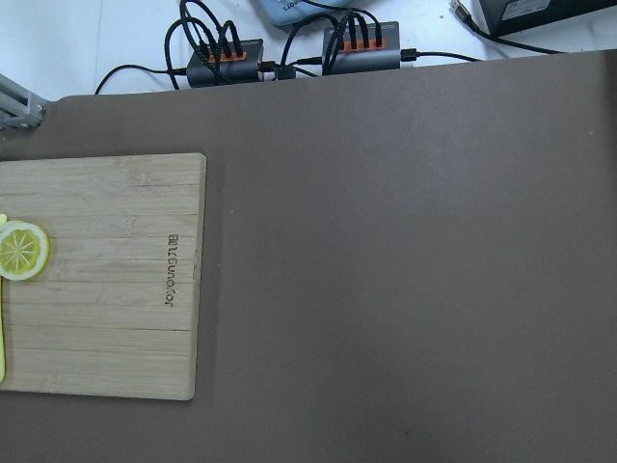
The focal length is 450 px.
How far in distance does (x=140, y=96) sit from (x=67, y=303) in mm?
228

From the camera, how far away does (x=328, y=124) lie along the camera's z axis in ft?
1.460

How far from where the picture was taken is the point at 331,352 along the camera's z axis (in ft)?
1.344

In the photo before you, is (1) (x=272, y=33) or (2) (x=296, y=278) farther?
(1) (x=272, y=33)

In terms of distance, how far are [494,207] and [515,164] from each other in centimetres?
4.5

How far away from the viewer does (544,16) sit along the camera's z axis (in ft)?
1.664

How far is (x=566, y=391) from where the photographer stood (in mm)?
374

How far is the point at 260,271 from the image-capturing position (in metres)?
0.432

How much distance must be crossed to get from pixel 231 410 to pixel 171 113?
30.8cm

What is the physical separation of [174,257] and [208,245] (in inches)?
1.38

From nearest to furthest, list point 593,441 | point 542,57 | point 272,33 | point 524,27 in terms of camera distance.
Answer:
point 593,441
point 542,57
point 524,27
point 272,33

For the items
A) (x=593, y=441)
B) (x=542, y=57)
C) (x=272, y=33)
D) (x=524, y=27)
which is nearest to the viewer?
(x=593, y=441)

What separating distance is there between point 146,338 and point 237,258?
0.375 feet

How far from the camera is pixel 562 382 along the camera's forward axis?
37.5cm

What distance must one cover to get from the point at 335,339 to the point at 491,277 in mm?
150

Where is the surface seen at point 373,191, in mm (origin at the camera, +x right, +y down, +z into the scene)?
(61, -37, 427)

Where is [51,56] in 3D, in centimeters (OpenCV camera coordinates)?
(-37.1, -25.0, 63.9)

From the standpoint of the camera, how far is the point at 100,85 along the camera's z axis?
0.614 meters

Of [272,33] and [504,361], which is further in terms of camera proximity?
[272,33]

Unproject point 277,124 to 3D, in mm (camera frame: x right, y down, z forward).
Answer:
(-33, -107, 454)

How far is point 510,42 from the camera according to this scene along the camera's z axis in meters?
0.521

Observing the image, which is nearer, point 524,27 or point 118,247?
point 118,247

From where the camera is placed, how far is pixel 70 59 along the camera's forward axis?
63.2 cm
